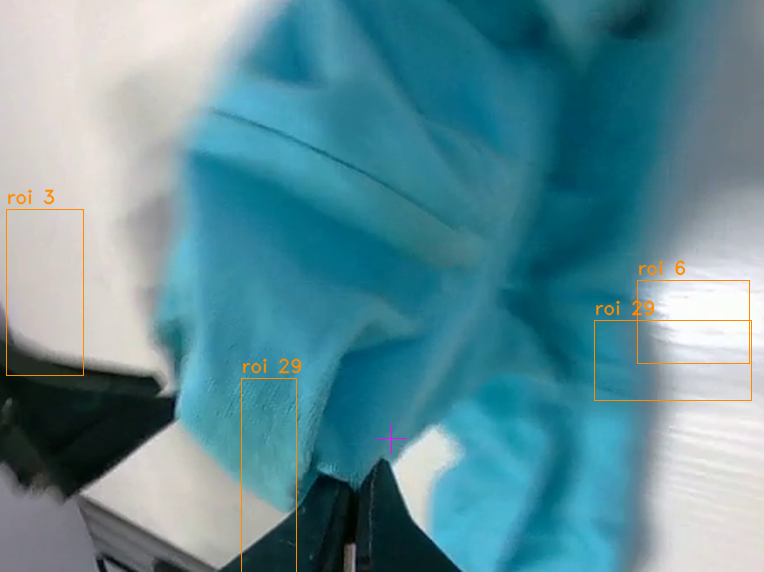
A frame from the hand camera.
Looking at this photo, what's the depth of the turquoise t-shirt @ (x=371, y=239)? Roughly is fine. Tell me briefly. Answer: The estimated depth of the turquoise t-shirt @ (x=371, y=239) from the camera is 6 inches.
